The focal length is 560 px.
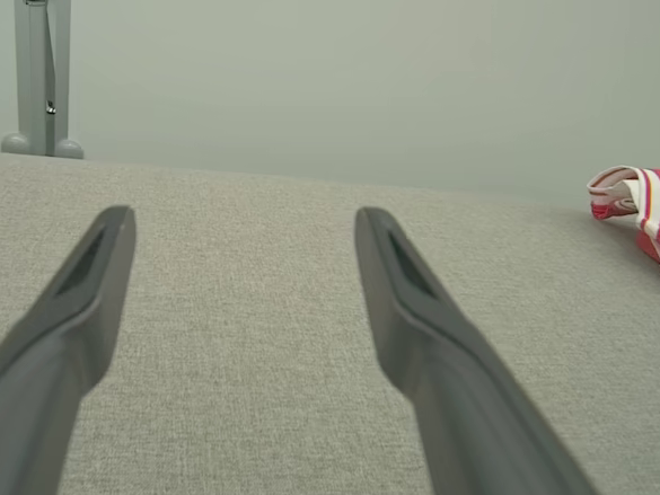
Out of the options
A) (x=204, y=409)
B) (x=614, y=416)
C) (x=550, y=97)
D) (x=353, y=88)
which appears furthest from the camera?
(x=550, y=97)

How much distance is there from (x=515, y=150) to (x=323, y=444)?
694mm

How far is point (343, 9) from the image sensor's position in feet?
2.226

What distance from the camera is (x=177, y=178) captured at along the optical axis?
42.3 cm

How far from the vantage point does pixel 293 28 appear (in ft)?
2.218

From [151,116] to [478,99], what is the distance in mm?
447

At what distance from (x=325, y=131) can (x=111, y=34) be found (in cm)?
31.3

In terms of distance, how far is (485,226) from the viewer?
1.552 feet

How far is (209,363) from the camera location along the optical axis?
0.261 meters

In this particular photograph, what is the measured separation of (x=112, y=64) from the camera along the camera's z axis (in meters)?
0.646

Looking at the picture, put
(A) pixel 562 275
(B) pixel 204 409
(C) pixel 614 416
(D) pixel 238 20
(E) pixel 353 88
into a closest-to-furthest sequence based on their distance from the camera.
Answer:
1. (B) pixel 204 409
2. (C) pixel 614 416
3. (A) pixel 562 275
4. (D) pixel 238 20
5. (E) pixel 353 88

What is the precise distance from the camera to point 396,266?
0.091 m

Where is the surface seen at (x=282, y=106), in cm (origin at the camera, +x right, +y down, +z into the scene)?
(-6.3, -19.1, 73.0)

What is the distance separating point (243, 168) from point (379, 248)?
0.693 meters

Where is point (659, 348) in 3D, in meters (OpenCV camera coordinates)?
(0.195, 0.060, 0.374)

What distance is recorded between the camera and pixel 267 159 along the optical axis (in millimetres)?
766

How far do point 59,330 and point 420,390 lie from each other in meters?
0.050

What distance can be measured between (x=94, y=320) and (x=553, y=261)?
41.4cm

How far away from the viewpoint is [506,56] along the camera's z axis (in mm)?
763

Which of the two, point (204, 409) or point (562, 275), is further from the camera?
point (562, 275)

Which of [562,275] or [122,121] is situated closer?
[562,275]

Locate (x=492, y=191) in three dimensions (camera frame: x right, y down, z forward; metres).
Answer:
(0.237, -0.087, 0.877)
